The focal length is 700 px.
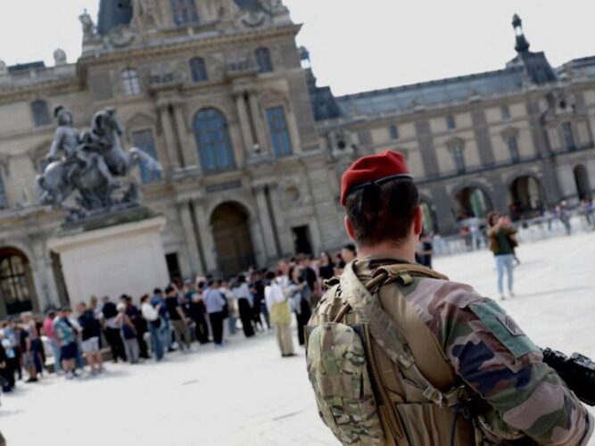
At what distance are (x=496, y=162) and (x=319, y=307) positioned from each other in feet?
217

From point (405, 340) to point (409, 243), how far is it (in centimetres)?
40

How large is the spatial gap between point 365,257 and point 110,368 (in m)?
15.1

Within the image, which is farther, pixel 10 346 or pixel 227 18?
pixel 227 18

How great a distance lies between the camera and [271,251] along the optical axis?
41798mm

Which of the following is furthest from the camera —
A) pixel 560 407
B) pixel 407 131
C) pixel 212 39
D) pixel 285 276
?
pixel 407 131

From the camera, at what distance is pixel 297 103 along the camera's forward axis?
43262 millimetres

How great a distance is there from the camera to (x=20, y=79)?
4382 cm

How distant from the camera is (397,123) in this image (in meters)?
64.2

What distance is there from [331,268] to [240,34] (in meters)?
31.3

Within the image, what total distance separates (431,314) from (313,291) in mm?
11871

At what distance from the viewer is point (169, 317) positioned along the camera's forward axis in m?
17.4

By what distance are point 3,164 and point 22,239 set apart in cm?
485

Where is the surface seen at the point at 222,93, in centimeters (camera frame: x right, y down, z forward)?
(-449, -778, 4221)

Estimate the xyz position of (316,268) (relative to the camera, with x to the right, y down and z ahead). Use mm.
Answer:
(433, 1039, 16182)

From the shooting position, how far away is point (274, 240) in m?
42.0

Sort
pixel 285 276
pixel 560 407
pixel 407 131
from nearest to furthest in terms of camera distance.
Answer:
pixel 560 407
pixel 285 276
pixel 407 131

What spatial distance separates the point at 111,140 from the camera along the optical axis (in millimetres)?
18825

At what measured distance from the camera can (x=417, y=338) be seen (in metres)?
2.19

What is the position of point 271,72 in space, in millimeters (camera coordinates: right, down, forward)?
(-1567, -9126, 42674)

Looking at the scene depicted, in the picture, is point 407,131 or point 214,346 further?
point 407,131

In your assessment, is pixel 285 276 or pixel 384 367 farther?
pixel 285 276

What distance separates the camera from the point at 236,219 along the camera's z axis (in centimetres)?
4514
